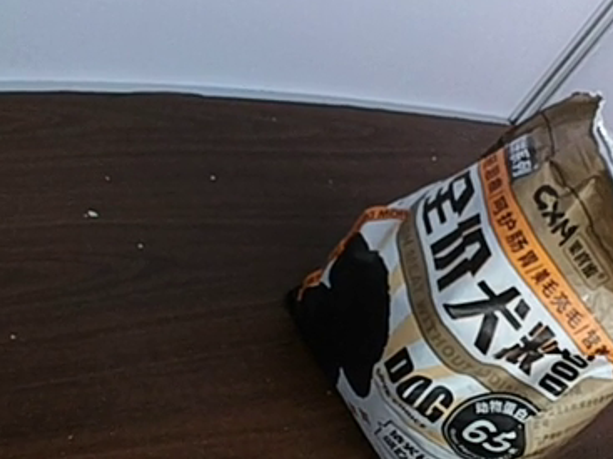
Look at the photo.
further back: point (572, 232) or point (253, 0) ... Point (253, 0)
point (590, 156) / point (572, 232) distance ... 4.4 cm
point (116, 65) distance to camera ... 61.1 cm
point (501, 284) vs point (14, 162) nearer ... Point (501, 284)
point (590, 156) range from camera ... 26.6 cm
